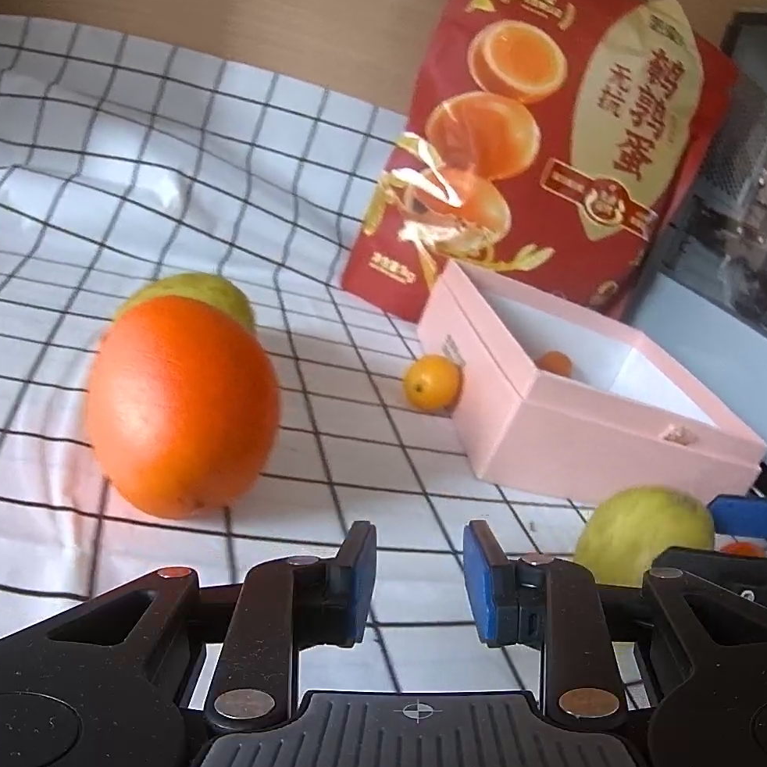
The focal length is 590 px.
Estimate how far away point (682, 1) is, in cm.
48.3
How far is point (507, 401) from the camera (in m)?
0.294
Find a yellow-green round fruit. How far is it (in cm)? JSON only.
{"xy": [633, 524], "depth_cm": 20.3}
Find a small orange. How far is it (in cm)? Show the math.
Position in the image: (433, 379)
Opposite edges: (403, 382), (461, 382)
Size in pixels = 461 − 403 = 58 px
Actual size ≈ 3.4 cm
Depth = focal length × actual size ÷ size in pixels = 590 × 3.4 ÷ 58 = 34.6 cm
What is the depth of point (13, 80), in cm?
33.7
